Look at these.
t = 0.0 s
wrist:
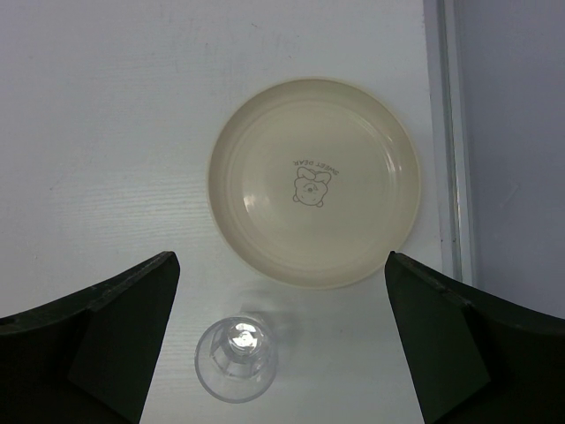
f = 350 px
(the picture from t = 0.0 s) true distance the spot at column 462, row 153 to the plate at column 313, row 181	16.3 centimeters
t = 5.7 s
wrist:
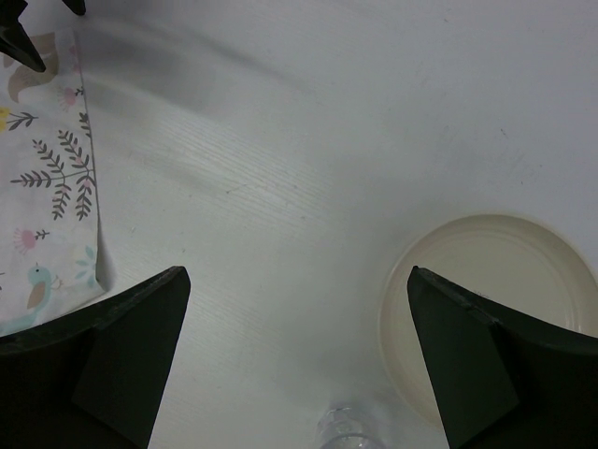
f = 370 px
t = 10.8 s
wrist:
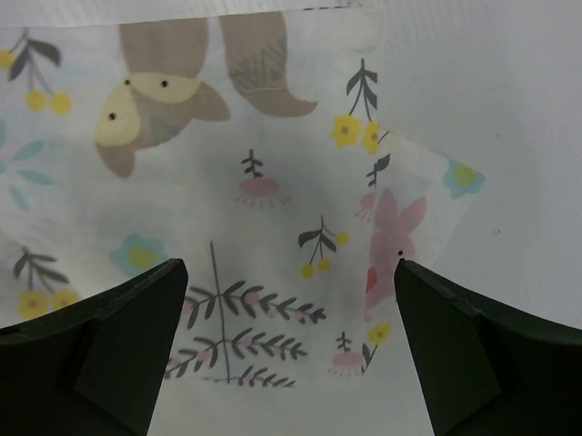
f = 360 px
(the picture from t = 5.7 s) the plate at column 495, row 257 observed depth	33.6 centimeters
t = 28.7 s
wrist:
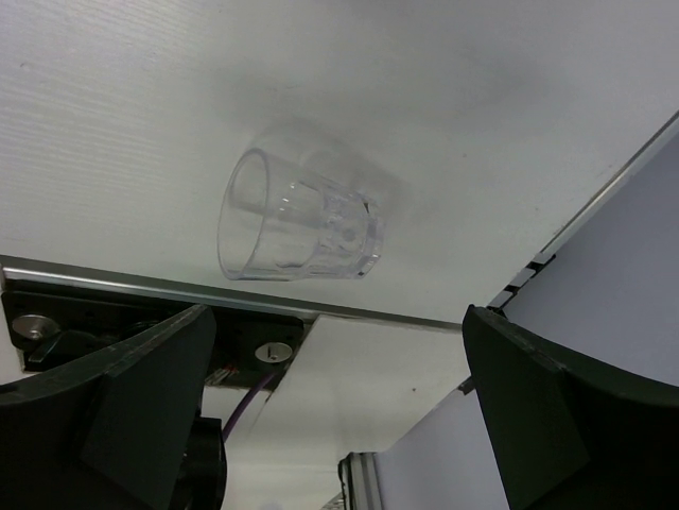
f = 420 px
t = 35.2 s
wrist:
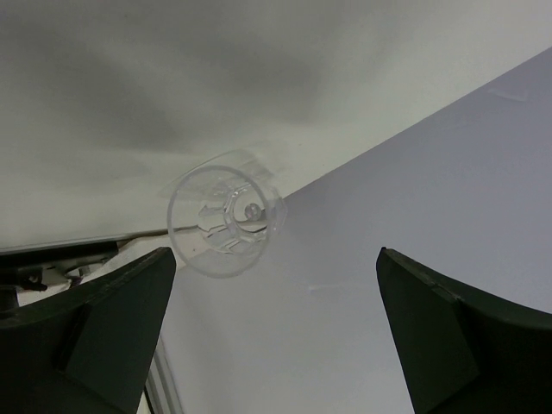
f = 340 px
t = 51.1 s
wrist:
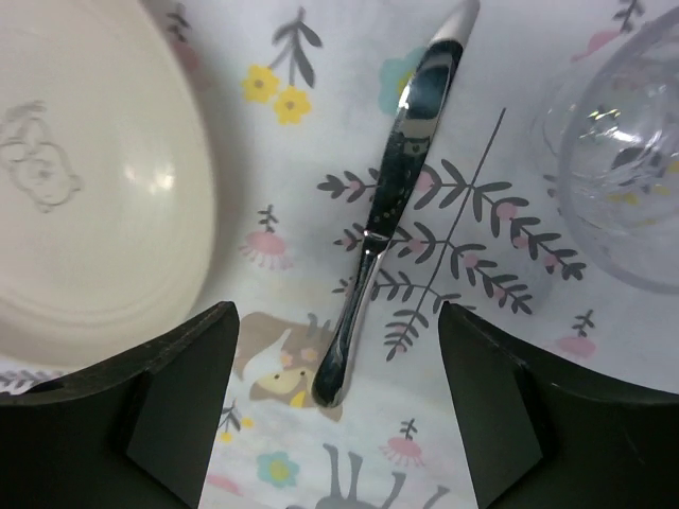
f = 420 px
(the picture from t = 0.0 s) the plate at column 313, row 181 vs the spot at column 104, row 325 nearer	The spot at column 104, row 325
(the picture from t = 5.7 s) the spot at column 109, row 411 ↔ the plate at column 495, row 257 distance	33.7 centimeters
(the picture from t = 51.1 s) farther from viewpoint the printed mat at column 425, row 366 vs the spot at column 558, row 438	The printed mat at column 425, row 366
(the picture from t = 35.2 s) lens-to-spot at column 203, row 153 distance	17.5 centimeters
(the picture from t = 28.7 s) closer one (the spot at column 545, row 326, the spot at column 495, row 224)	The spot at column 495, row 224
